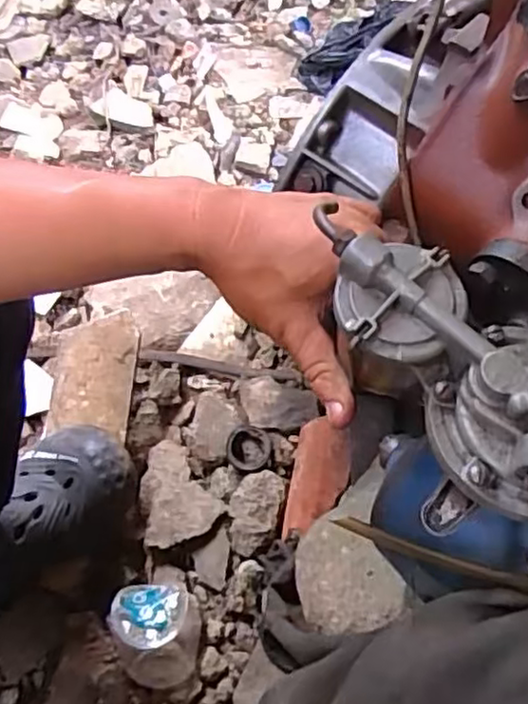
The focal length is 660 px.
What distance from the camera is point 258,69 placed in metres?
1.051

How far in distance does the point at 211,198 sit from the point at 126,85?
80.3cm

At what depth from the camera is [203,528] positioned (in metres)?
0.707

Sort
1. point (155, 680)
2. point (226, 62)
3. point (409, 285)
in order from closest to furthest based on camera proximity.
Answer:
point (409, 285) → point (155, 680) → point (226, 62)

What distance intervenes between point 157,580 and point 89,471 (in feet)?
0.429

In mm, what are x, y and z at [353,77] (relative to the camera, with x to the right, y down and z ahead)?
(60, -183, 418)

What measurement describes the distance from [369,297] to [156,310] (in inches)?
23.13

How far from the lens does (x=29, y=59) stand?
1.065 m

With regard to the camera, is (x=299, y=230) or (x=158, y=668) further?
(x=158, y=668)

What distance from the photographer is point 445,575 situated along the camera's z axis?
0.372 metres

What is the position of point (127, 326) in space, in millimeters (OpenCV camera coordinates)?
(-146, -32, 714)

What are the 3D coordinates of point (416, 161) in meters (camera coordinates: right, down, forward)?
(0.081, -0.102, 0.340)

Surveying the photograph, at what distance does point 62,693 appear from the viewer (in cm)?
65.7

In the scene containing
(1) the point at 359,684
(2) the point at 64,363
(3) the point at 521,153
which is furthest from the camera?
(2) the point at 64,363

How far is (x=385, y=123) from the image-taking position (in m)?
0.422

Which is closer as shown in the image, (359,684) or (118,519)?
(359,684)

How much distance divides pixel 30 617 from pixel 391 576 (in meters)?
0.395

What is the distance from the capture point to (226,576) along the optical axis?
703 mm

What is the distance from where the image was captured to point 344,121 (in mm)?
433

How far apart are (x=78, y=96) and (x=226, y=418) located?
1.989 feet

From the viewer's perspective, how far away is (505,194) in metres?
0.326

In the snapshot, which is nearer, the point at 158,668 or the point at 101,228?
the point at 101,228

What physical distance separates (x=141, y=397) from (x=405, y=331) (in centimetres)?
56.6
